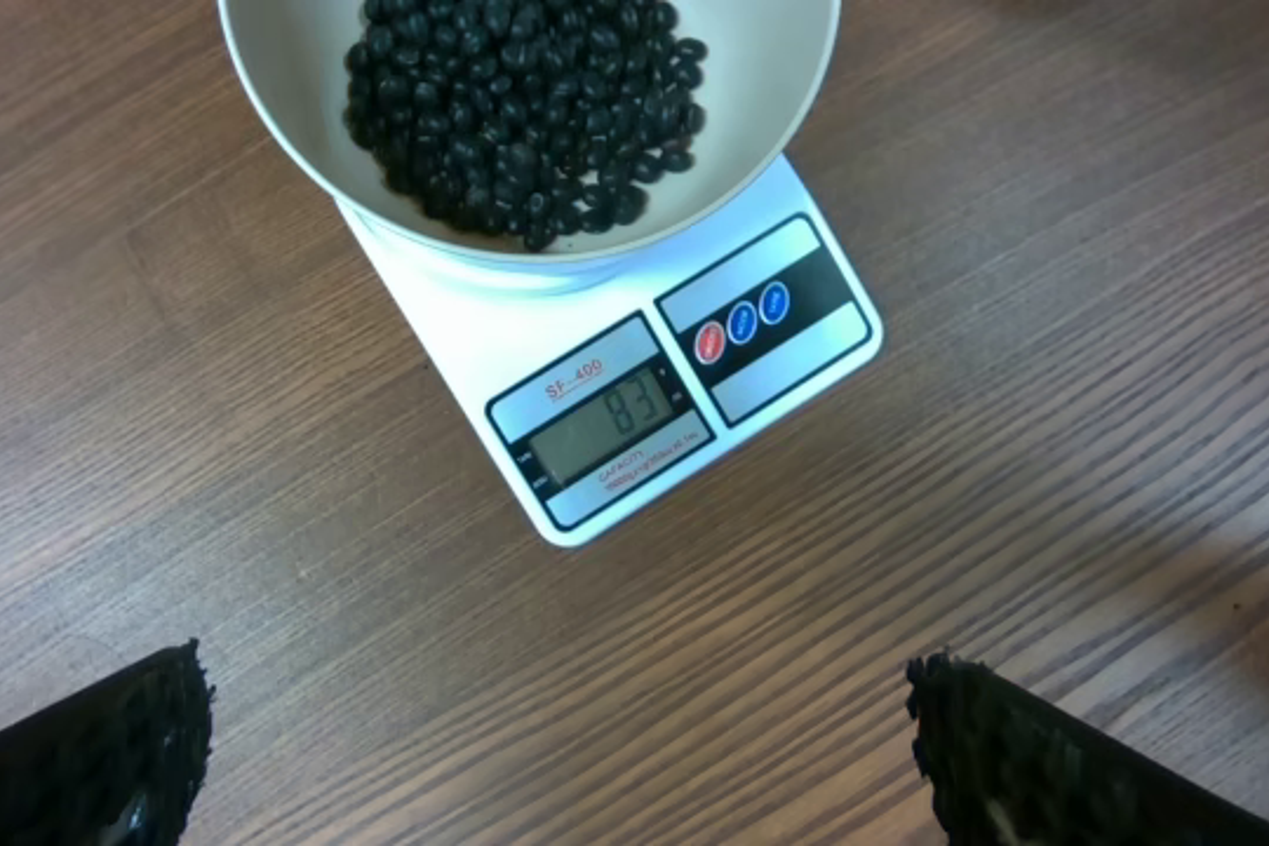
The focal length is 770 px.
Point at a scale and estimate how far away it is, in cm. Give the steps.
Location: (616, 377)
Opposite edges: (450, 385), (795, 174)
Size in pixels = sqrt((795 - 450)^2 + (385 - 174)^2) = 404 px
Physical size ≈ 15.0 cm
Distance from the camera = focal length * physical size / size in pixels = 770 * 15.0 / 404 = 28.6 cm
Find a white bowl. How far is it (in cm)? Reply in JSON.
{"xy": [769, 36], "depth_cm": 23.8}
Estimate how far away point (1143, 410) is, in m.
0.310
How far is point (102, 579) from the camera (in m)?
0.282
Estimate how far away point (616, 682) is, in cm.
29.1
